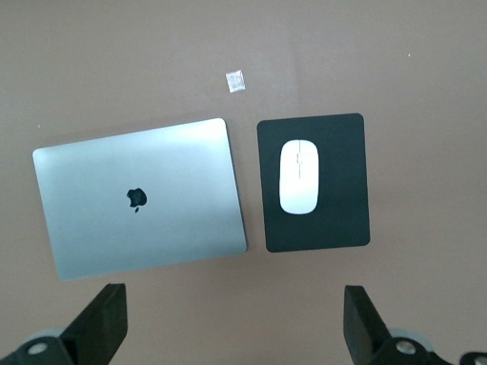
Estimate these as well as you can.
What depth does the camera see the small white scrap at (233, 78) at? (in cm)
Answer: Its depth is about 56.2 centimeters.
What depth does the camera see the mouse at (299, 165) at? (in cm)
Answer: Its depth is about 56.8 centimeters.
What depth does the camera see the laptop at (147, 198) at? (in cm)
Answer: Its depth is about 56.6 centimeters.
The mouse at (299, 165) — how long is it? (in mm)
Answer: It measures roughly 115 millimeters.
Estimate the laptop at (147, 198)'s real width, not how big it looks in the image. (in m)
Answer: About 0.209 meters, judging by the image.
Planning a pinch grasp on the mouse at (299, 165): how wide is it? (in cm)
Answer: Approximately 5.9 centimeters.
